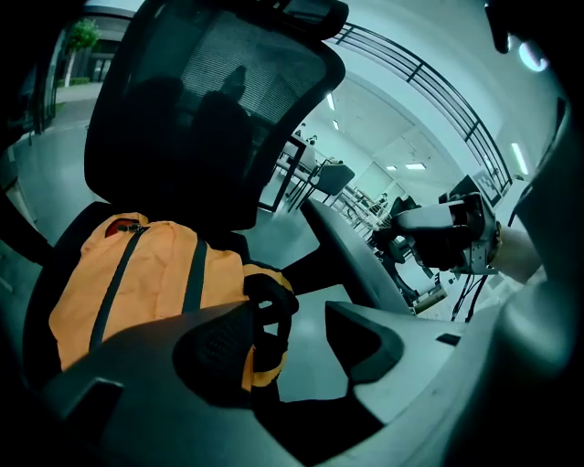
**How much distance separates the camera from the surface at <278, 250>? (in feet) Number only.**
3.7

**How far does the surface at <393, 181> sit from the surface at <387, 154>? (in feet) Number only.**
5.1

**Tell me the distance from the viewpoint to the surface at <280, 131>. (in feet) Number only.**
0.9

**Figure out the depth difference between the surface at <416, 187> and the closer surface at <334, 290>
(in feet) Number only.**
9.9

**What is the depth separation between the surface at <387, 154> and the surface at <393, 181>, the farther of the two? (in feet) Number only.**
3.5

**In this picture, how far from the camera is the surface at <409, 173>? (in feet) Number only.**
12.5

